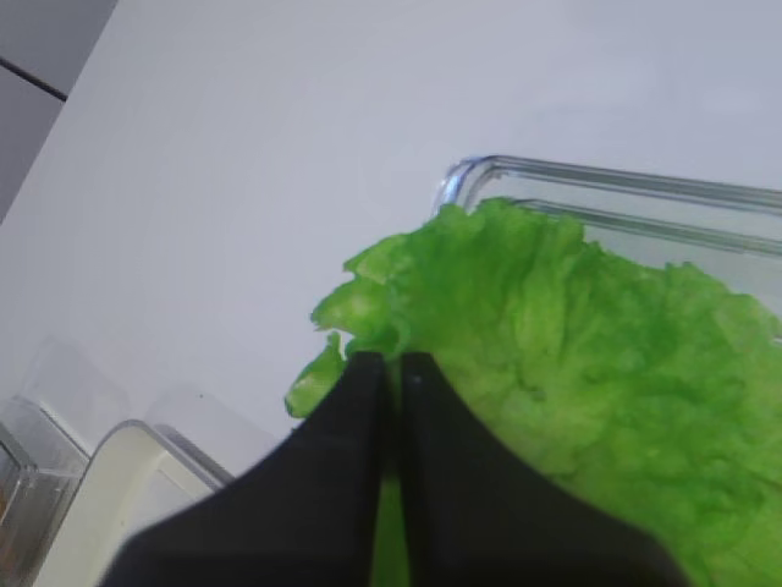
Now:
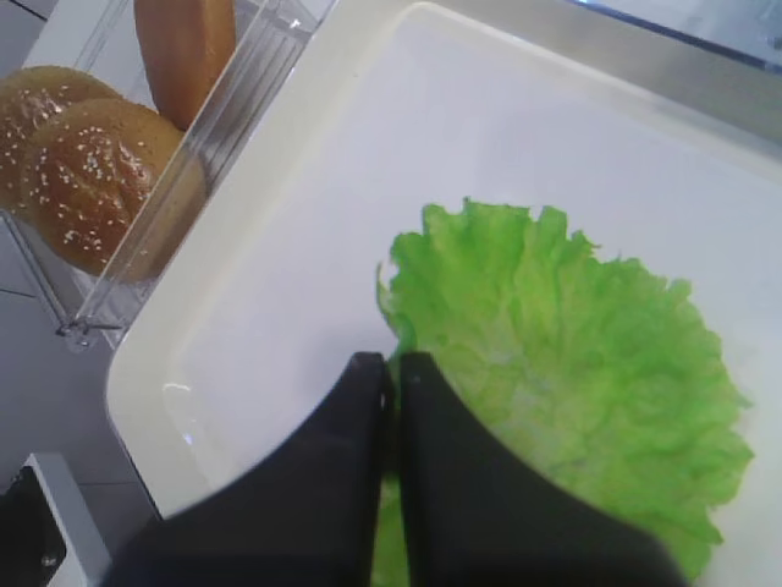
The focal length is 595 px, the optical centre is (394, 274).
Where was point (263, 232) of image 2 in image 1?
out of view
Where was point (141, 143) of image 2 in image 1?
out of view
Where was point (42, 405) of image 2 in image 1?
out of view
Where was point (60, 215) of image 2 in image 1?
out of view
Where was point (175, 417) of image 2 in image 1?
out of view
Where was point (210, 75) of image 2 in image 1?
out of view
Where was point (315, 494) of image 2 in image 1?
on the gripper
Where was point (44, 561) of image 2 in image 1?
out of view
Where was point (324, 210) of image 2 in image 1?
out of view
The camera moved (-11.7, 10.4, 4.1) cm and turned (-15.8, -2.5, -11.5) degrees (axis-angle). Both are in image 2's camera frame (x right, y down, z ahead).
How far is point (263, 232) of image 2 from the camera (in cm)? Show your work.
Match in image 1: out of view, so can't triangulate
Depth ≈ 29.7 cm
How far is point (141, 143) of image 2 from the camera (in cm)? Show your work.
Match in image 1: out of view, so can't triangulate
Depth ≈ 29.4 cm
